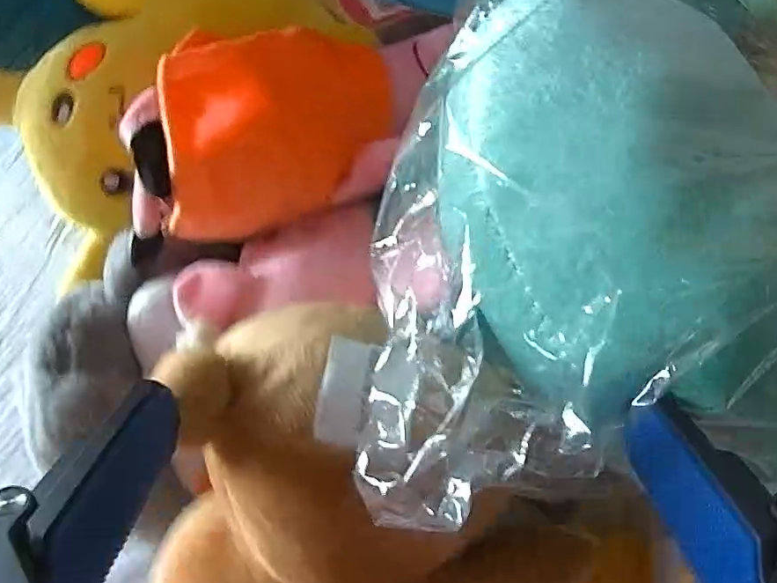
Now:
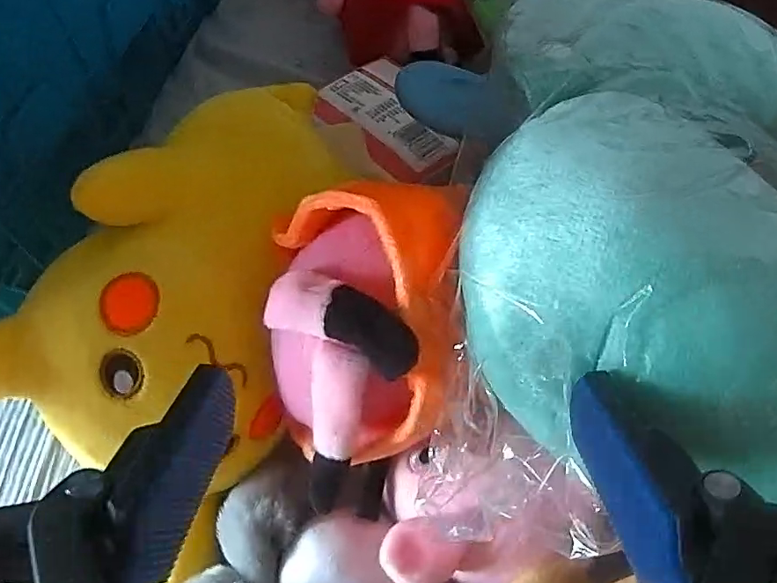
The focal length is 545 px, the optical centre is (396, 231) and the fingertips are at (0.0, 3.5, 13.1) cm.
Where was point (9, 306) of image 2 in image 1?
[29, 62]
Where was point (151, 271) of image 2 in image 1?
[107, 44]
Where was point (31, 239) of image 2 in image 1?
[59, 21]
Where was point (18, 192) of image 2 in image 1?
out of view
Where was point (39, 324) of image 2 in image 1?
[32, 71]
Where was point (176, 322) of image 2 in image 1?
[106, 78]
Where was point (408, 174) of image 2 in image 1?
[365, 19]
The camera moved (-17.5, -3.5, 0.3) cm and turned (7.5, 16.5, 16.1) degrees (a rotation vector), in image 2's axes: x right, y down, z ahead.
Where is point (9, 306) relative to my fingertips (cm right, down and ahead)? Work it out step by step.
Same point in image 1: (29, 62)
Lens distortion: too large to triangulate
Depth by eye ≈ 25.8 cm
Right of the camera ≈ -22.7 cm
Down from the camera ≈ 4.4 cm
From the fingertips = (right, down, depth) - fingertips = (-22.7, 4.4, 25.8) - (0.0, 3.5, 13.1) = (-22.7, 0.9, 12.7) cm
If I closed now, would that point be between the fingertips? no
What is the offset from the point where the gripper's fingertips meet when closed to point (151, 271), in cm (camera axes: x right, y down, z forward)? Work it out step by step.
Same point in image 1: (107, 44)
Lens distortion: too large to triangulate
Depth by eye ≈ 21.8 cm
Right of the camera ≈ -10.6 cm
Down from the camera ≈ 1.7 cm
From the fingertips = (right, down, depth) - fingertips = (-10.6, 1.7, 21.8) - (0.0, 3.5, 13.1) = (-10.6, -1.8, 8.7) cm
If I closed now, would that point be between the fingertips? no
